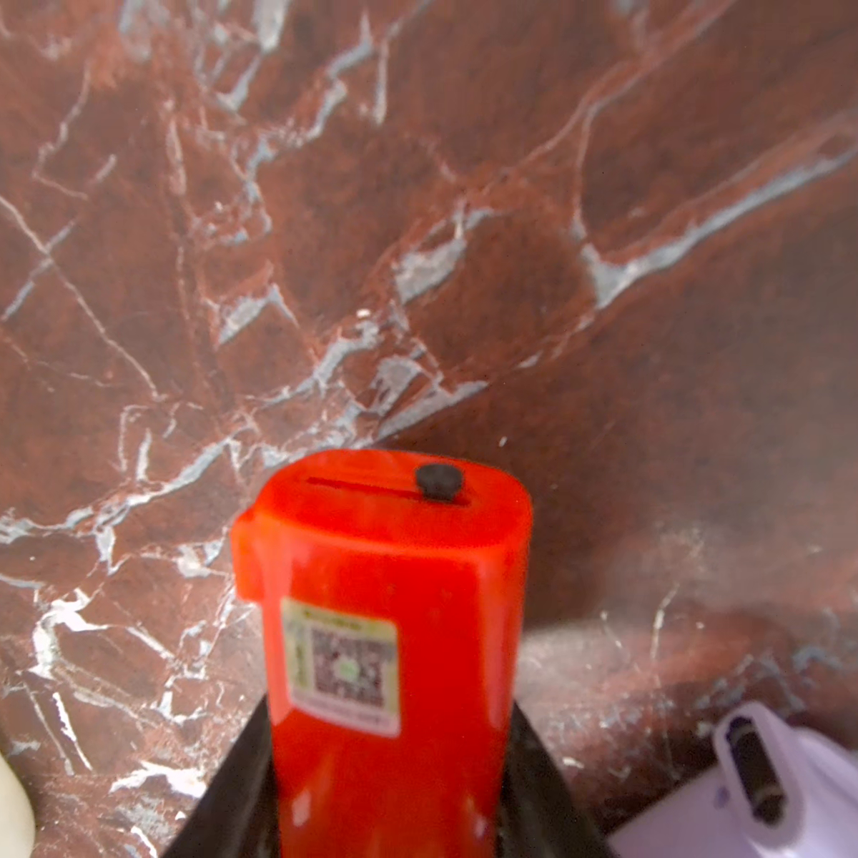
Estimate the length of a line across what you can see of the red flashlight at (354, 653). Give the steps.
Physical size ≈ 3.2 cm
Edges: (265, 653), (516, 653)
Size in the image = 516 − 265 = 251 px
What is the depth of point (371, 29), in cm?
7.0
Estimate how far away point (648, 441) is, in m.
0.082
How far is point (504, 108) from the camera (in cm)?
7.0
